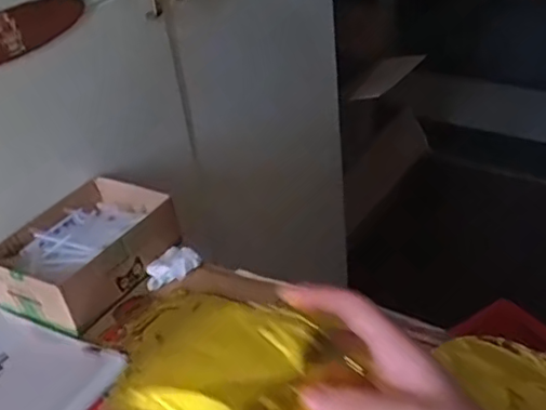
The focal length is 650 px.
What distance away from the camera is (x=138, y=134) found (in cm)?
94.1

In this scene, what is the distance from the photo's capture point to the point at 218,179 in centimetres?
142.4

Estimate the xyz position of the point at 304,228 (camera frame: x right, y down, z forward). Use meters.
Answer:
(0.074, 0.056, 1.525)

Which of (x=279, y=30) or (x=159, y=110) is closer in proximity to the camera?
(x=159, y=110)

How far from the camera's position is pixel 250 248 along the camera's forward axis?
1.489 metres

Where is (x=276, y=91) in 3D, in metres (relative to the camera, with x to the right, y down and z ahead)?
(0.007, -0.241, 1.368)

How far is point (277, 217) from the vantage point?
58.76 inches

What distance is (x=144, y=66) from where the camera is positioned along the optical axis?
900 millimetres

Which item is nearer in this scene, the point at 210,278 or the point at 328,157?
the point at 210,278

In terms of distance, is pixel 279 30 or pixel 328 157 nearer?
pixel 279 30

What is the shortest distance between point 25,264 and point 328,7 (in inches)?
31.32

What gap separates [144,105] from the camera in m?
0.927

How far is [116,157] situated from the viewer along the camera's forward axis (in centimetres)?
93.5

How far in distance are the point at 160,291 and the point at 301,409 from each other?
1.484ft

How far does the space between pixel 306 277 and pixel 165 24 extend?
835mm

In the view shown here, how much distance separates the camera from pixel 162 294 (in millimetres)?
739

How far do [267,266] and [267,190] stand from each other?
0.190m

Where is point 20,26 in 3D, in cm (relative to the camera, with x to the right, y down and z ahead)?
(-26.8, -18.9, 69.8)

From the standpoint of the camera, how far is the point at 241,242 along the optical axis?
146.9cm

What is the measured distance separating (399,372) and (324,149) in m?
1.142

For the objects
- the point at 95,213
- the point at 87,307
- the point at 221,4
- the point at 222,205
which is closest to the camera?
the point at 87,307

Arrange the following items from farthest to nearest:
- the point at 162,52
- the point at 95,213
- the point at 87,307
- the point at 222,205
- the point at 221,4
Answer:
the point at 222,205, the point at 221,4, the point at 162,52, the point at 95,213, the point at 87,307

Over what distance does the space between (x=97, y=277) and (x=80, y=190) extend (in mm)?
180
